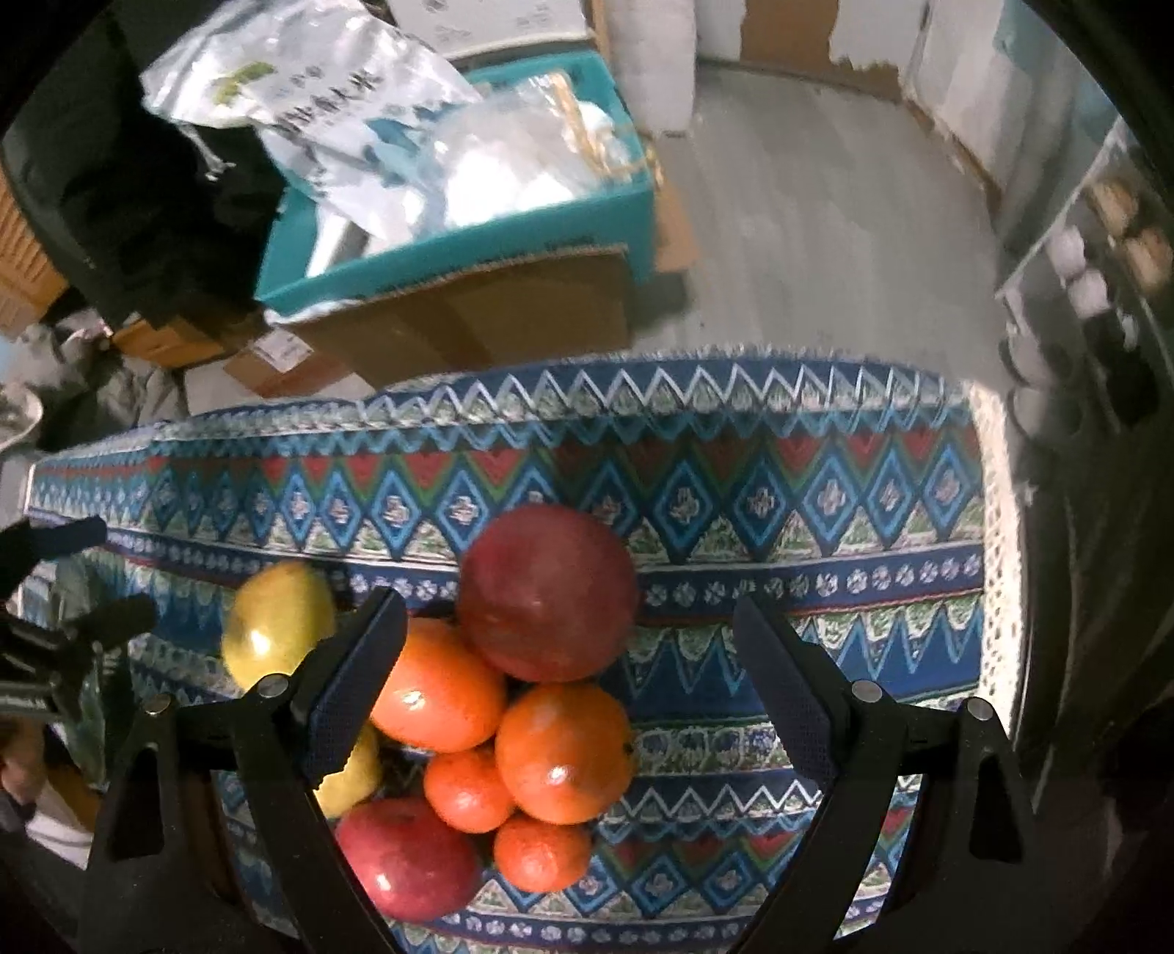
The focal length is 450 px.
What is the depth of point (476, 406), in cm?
21.6
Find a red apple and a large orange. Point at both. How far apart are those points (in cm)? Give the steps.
Red apple: pixel (548, 597), depth: about 14.7 cm
Large orange: pixel (564, 740), depth: about 14.6 cm
Offset in the image plane: about 5.7 cm
Depth offset = 14.7 - 14.6 = 0.1 cm
Straight-line distance = sqrt(offset in the image plane^2 + depth offset^2) = sqrt(5.7^2 + 0.1^2) = 5.7 cm
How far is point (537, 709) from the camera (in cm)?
15.7
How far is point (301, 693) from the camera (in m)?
0.07
